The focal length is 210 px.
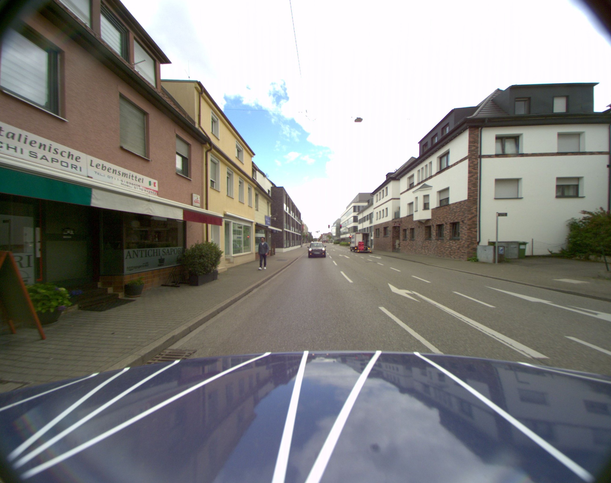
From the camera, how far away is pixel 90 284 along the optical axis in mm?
5373

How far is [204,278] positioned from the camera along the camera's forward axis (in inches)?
292

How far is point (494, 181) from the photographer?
14267mm

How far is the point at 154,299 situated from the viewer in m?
5.94

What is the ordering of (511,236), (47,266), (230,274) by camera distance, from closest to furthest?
(47,266) < (230,274) < (511,236)

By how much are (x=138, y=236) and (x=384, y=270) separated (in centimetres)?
1164

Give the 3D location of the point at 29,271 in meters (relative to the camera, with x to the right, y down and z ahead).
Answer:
(-4.86, 0.48, 3.77)

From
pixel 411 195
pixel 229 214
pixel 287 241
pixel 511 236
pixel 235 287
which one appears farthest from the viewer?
pixel 287 241

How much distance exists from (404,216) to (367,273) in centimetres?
1755

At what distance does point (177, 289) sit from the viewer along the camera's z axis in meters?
7.08

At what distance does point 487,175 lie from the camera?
14.3 m

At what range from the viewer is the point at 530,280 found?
822 centimetres

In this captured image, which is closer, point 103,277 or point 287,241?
point 103,277

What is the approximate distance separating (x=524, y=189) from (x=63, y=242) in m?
22.3

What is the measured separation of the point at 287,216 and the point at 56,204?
31.6 meters

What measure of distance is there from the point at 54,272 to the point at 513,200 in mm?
21779

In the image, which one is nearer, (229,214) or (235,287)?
(235,287)

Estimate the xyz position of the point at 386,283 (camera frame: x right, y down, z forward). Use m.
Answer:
(2.96, 1.45, 7.94)

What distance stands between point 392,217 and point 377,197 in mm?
8564

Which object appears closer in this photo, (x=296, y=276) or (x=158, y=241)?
(x=158, y=241)

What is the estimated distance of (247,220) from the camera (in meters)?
14.6

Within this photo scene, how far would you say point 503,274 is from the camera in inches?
381

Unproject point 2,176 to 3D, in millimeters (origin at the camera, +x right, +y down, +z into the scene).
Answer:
(-3506, -773, 2477)
